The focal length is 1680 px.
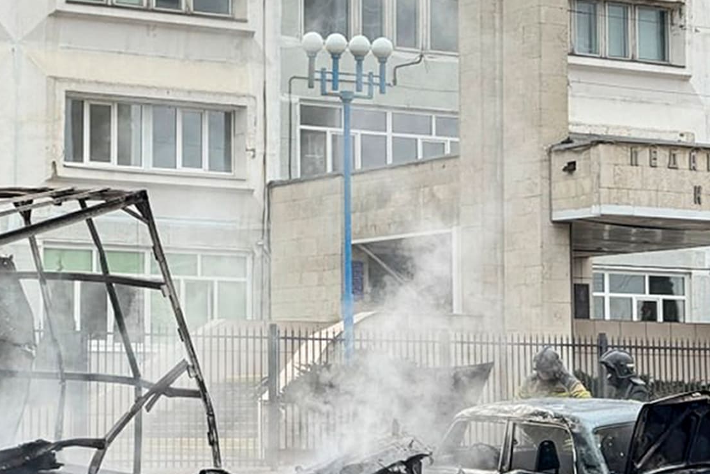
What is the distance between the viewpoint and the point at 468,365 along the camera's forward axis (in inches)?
877

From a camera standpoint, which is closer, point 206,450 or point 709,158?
point 206,450

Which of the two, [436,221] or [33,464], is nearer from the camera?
[33,464]

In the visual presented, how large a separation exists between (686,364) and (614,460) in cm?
1390

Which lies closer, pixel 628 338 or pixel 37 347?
pixel 37 347

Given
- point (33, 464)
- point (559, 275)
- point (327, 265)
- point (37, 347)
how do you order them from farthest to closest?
point (327, 265) → point (559, 275) → point (37, 347) → point (33, 464)

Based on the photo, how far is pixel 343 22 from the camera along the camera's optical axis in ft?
122

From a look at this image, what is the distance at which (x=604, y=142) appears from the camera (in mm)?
26682

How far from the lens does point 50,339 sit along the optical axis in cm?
1553

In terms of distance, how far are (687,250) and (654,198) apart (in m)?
16.0

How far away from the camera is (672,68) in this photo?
4289 cm

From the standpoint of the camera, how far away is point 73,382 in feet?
53.2

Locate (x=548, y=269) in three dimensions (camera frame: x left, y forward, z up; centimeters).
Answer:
(-306, 2690, -52)

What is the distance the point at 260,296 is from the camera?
3534 centimetres

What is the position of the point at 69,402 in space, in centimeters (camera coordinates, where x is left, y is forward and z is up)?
(295, 1722, -172)

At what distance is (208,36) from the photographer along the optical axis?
1396 inches

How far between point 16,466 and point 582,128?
98.9ft

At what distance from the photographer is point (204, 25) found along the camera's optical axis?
35.2 m

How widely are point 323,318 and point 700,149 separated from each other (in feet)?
28.9

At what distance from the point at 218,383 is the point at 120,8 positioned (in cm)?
1400

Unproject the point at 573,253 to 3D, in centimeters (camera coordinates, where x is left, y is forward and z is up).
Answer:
(-425, 3314, -33)

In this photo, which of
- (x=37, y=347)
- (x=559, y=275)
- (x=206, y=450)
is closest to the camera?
(x=37, y=347)

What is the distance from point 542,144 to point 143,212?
15323 millimetres
